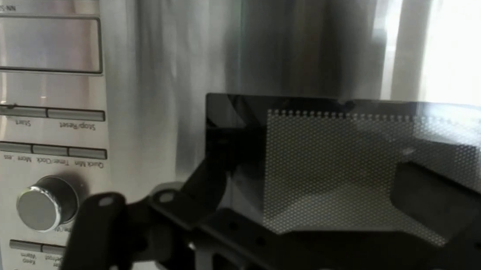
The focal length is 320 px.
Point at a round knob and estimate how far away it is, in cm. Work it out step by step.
Position in the image: (38, 209)
Opposite edges: (34, 184), (60, 223)
Size in pixels = √((60 − 34)² + (223 − 184)²) = 47 px
Real size ≈ 2.6 cm
Depth = focal length × real size ÷ size in pixels = 320 × 2.6 ÷ 47 = 17.7 cm
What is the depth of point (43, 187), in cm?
18.3
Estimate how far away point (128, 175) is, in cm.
17.5
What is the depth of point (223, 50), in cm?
15.9
